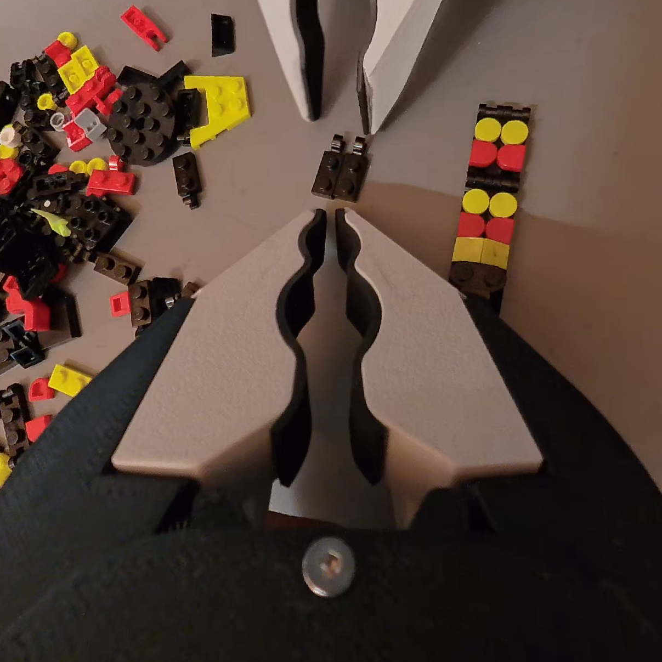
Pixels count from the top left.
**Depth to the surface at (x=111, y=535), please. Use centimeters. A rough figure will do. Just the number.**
6

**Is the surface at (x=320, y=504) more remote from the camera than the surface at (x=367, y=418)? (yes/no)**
yes

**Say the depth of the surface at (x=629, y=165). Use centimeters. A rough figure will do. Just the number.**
13

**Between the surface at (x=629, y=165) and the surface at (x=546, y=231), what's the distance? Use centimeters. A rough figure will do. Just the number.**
3

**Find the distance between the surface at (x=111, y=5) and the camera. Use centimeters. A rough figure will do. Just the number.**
18

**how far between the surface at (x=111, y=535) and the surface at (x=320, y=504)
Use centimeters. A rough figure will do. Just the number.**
9

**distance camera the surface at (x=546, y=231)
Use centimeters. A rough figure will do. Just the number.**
14

